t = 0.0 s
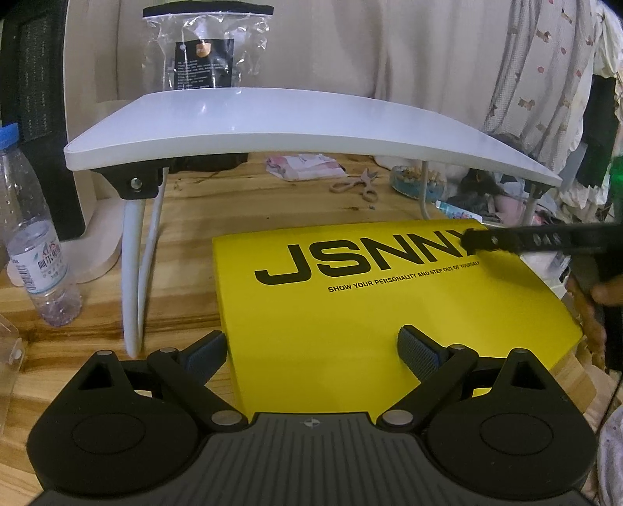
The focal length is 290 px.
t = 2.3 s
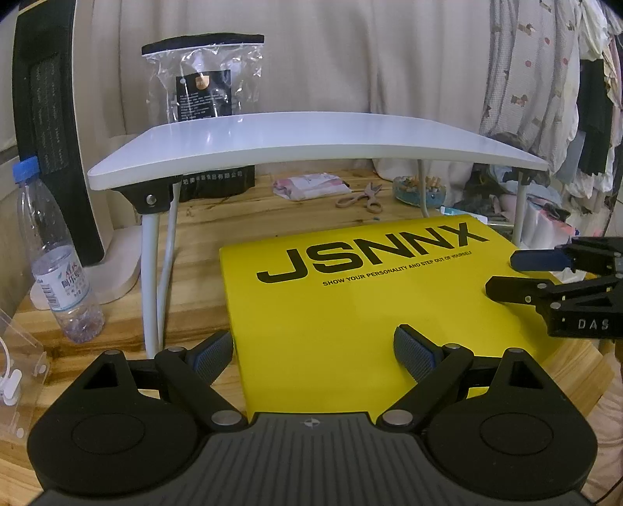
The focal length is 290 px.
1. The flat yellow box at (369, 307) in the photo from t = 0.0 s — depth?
Approximately 16.8cm.
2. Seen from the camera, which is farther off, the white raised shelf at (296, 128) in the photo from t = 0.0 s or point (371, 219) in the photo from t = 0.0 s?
The more distant is point (371, 219) in the photo from t = 0.0 s.
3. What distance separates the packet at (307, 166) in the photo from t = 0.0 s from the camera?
62.7cm.
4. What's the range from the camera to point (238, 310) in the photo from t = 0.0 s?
About 15.5cm from the camera.
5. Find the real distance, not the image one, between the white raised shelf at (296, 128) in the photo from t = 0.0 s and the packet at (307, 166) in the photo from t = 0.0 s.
Best guess: 51.0cm.
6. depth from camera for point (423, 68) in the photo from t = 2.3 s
63.5cm from the camera.
